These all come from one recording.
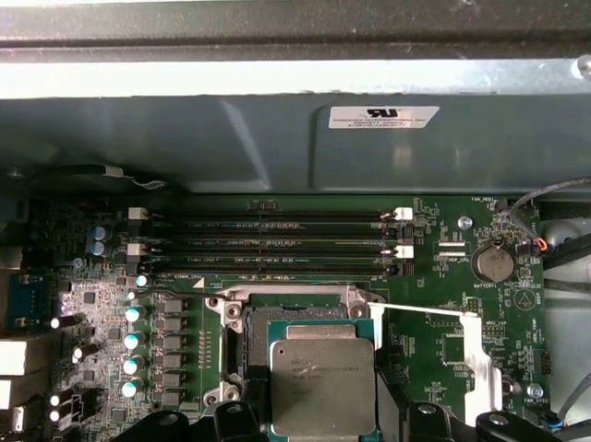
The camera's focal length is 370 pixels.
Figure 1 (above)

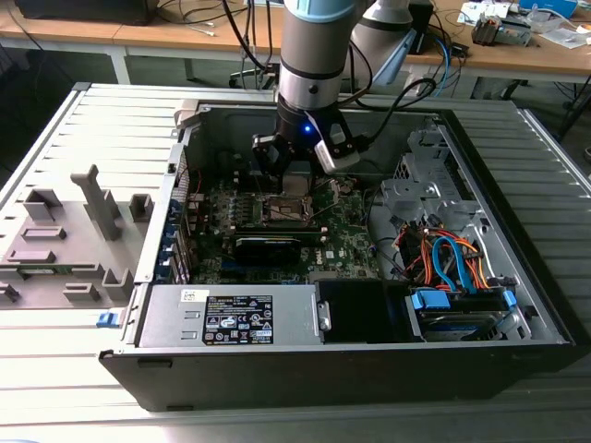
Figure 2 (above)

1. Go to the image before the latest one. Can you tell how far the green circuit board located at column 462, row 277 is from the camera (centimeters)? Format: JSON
{"result_cm": 20.9}
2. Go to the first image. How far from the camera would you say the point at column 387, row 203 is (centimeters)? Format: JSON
{"result_cm": 21.4}
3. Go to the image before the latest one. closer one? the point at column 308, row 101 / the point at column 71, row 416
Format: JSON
{"result": "point at column 308, row 101"}
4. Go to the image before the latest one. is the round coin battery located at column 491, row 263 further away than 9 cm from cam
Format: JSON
{"result": true}
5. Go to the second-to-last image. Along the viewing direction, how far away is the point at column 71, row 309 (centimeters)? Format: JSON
{"result_cm": 21.5}
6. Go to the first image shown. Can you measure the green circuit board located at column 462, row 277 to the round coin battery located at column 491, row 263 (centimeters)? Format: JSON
{"result_cm": 1.7}
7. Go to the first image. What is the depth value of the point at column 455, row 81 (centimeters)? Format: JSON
{"result_cm": 6.8}
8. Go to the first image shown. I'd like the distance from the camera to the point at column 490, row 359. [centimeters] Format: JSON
{"result_cm": 15.5}
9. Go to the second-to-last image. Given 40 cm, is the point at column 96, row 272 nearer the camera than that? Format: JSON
{"result": true}
